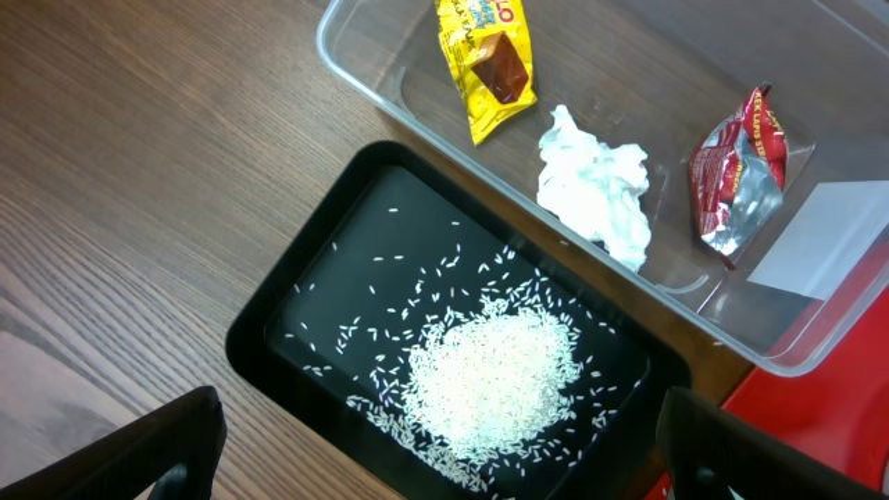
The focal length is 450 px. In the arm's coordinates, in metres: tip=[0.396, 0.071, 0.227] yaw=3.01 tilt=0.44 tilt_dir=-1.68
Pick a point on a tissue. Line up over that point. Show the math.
Tissue: pixel (593, 175)
Spot straight below the gripper: (446, 292)
Offset right in the image ~ 0.096 m
Offset up in the image ~ 0.081 m
Image right, in the arm's axes = (cos(yaw), sin(yaw)) = (cos(3.01), sin(3.01)) = (-0.991, 0.131)
Image up, in the arm's axes = (-sin(yaw), cos(yaw)) = (-0.131, -0.991)
Move = offset right * image right + offset up * image up = 0.096 * (-0.991, 0.131) + 0.081 * (-0.131, -0.991) = (-0.106, -0.068) m
Target = tip + move = (0.396, 0.071) + (-0.106, -0.068) = (0.290, 0.003) m
Length of the move = sqrt((-0.106)**2 + (-0.068)**2) = 0.126 m
Already lined up (within 0.02 m)? 0.126 >= 0.02, so no
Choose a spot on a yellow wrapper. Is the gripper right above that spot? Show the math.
Yellow wrapper: pixel (474, 20)
Spot straight below the gripper: (446, 292)
Offset right in the image ~ 0.015 m
Offset up in the image ~ 0.170 m
Image right, in the arm's axes = (cos(yaw), sin(yaw)) = (cos(3.01), sin(3.01)) = (-0.991, 0.131)
Image up, in the arm's axes = (-sin(yaw), cos(yaw)) = (-0.131, -0.991)
Move = offset right * image right + offset up * image up = 0.015 * (-0.991, 0.131) + 0.170 * (-0.131, -0.991) = (-0.037, -0.167) m
Target = tip + move = (0.396, 0.071) + (-0.037, -0.167) = (0.359, -0.096) m
Length of the move = sqrt((-0.037)**2 + (-0.167)**2) = 0.171 m
Lined up (within 0.02 m)? 0.171 >= 0.02, so no
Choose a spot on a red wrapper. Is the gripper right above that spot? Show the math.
Red wrapper: pixel (739, 160)
Spot straight below the gripper: (446, 292)
Offset right in the image ~ 0.181 m
Offset up in the image ~ 0.089 m
Image right, in the arm's axes = (cos(yaw), sin(yaw)) = (cos(3.01), sin(3.01)) = (-0.991, 0.131)
Image up, in the arm's axes = (-sin(yaw), cos(yaw)) = (-0.131, -0.991)
Move = offset right * image right + offset up * image up = 0.181 * (-0.991, 0.131) + 0.089 * (-0.131, -0.991) = (-0.191, -0.064) m
Target = tip + move = (0.396, 0.071) + (-0.191, -0.064) = (0.205, 0.007) m
Length of the move = sqrt((-0.191)**2 + (-0.064)**2) = 0.201 m
Lined up (within 0.02 m)? 0.201 >= 0.02, so no
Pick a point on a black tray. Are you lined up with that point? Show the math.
Black tray: pixel (313, 296)
Spot straight below the gripper: (446, 292)
Offset right in the image ~ -0.099 m
Offset up in the image ~ -0.005 m
Image right, in the arm's axes = (cos(yaw), sin(yaw)) = (cos(3.01), sin(3.01)) = (-0.991, 0.131)
Image up, in the arm's axes = (-sin(yaw), cos(yaw)) = (-0.131, -0.991)
Move = offset right * image right + offset up * image up = -0.099 * (-0.991, 0.131) + (-0.005) * (-0.131, -0.991) = (0.099, -0.008) m
Target = tip + move = (0.396, 0.071) + (0.099, -0.008) = (0.495, 0.063) m
Length of the move = sqrt(0.099**2 + (-0.008)**2) = 0.099 m
Lined up (within 0.02 m)? 0.099 >= 0.02, so no
